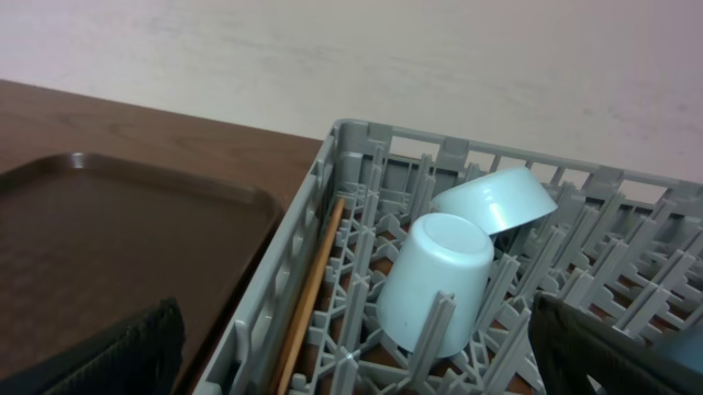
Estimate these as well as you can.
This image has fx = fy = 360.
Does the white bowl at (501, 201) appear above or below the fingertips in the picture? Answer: above
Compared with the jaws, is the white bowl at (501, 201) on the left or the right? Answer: right
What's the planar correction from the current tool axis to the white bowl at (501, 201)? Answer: 5.0 inches to the right, then 2.2 inches down
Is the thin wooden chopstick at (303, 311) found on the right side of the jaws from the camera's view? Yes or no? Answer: no
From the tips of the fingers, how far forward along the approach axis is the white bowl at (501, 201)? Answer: 7.8 inches
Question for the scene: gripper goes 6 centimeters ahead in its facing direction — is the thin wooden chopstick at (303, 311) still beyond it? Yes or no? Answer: yes
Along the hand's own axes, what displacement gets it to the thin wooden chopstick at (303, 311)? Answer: 1.4 inches to the left, then 4.9 inches down, then 5.6 inches forward
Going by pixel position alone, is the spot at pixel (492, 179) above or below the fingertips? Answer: above
